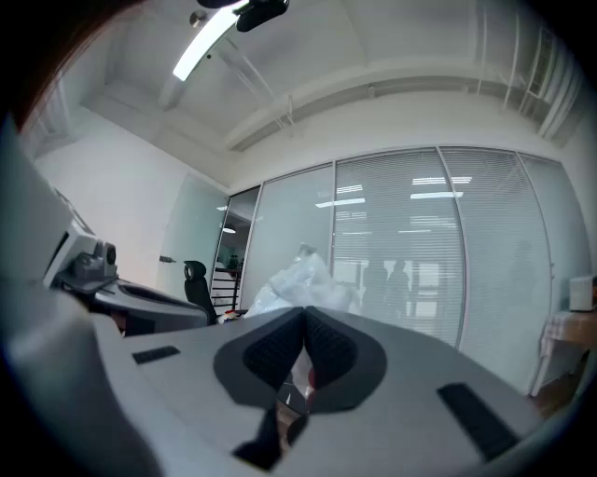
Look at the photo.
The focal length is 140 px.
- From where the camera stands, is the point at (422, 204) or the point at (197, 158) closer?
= point at (422, 204)
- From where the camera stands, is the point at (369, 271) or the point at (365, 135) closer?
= point at (369, 271)
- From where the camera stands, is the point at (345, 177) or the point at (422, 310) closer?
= point at (422, 310)
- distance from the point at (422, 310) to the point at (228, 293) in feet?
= 10.0
